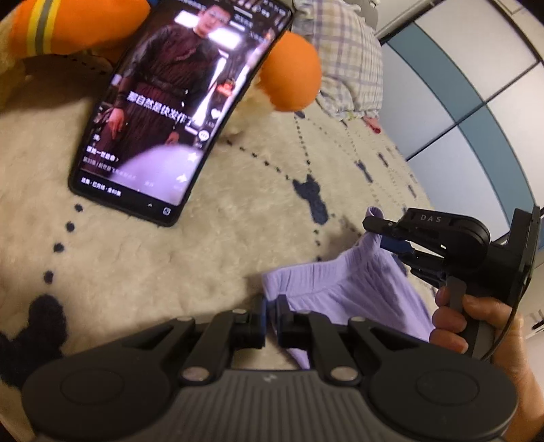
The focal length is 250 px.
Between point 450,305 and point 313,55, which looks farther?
point 450,305

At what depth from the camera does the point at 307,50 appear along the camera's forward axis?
15.3 cm

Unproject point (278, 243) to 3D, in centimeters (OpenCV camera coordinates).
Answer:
(0.7, 0.3, 20.3)

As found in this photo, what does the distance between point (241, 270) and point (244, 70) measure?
4.97 inches

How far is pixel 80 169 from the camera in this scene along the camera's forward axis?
0.111 m

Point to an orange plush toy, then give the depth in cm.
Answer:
[293, 70], 15.0 cm

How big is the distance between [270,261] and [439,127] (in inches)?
71.33

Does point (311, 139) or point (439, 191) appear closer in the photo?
point (311, 139)

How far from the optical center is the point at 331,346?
0.253 ft

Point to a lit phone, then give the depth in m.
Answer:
(169,101), 0.117 m

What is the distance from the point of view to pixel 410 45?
118.2 centimetres

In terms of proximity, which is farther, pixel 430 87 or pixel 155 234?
pixel 430 87

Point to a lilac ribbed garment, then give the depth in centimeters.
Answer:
(340, 292), 21.6 centimeters

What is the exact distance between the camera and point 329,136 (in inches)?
17.97

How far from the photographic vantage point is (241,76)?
12.5cm

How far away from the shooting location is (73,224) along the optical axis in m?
0.105

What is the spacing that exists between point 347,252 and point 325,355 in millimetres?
175

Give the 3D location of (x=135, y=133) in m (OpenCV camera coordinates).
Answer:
(-0.074, -0.059, 0.117)

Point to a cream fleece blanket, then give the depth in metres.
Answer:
(203,265), 0.150 metres

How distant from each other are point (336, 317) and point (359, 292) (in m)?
0.051

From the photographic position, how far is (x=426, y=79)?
4.069 ft
